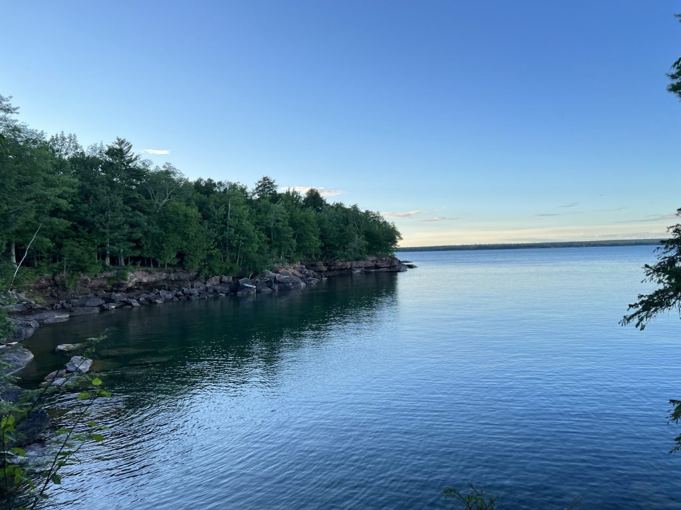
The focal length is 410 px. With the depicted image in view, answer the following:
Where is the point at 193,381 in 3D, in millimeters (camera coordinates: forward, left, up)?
(27703, 9841, -8464)

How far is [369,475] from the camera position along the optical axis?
52.0 ft

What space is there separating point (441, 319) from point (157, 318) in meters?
35.6

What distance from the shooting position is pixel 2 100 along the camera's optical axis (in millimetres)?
43156

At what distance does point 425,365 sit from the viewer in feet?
96.6

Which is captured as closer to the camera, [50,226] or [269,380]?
[269,380]

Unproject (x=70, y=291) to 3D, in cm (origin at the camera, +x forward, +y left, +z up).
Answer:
(6344, 4136, -554)

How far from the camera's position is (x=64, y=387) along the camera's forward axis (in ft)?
21.7

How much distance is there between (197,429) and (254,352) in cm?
1538

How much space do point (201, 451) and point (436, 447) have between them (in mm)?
10227

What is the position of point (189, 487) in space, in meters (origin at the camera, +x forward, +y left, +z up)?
(15.36, 5.58, -8.63)

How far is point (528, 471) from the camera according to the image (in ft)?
51.2

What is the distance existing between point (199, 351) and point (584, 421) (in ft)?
95.1

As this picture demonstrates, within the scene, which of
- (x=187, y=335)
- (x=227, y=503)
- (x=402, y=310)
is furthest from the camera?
(x=402, y=310)

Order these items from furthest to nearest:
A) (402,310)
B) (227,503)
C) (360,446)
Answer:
(402,310) > (360,446) > (227,503)

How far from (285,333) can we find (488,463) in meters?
29.4

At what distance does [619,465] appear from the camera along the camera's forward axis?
51.9ft

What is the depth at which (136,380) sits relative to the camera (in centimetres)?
2773

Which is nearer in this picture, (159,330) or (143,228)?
(159,330)

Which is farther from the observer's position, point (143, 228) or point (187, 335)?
point (143, 228)

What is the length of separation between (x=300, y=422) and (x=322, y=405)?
2483 mm

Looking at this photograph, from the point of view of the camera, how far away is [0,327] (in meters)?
19.5

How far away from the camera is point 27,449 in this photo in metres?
17.3
